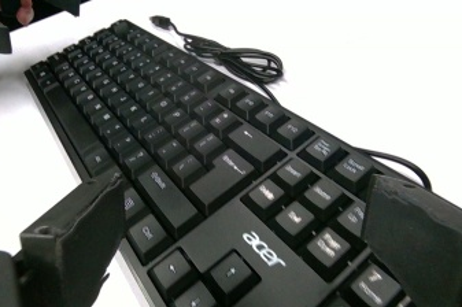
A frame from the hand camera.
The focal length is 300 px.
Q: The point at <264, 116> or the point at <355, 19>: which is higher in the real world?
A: The point at <264, 116>.
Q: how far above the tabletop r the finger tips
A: Around 0.054 m.
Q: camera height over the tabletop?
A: Around 0.142 m.
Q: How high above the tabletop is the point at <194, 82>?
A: Around 0.018 m.
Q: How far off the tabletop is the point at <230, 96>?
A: Around 0.021 m.
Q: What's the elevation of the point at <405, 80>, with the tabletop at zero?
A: Around 0.000 m.
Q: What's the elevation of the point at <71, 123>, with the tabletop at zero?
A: Around 0.015 m.
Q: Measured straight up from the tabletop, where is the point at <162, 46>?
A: Around 0.021 m.
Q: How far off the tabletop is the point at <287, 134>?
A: Around 0.020 m.
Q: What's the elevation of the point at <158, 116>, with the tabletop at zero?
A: Around 0.016 m.
